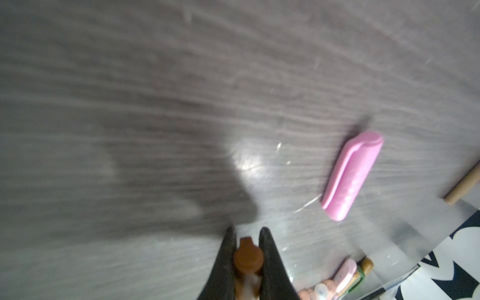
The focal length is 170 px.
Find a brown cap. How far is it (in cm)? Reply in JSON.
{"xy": [249, 254], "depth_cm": 7.2}
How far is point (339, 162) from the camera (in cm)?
9.6
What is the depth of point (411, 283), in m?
0.615
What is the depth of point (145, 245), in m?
0.078
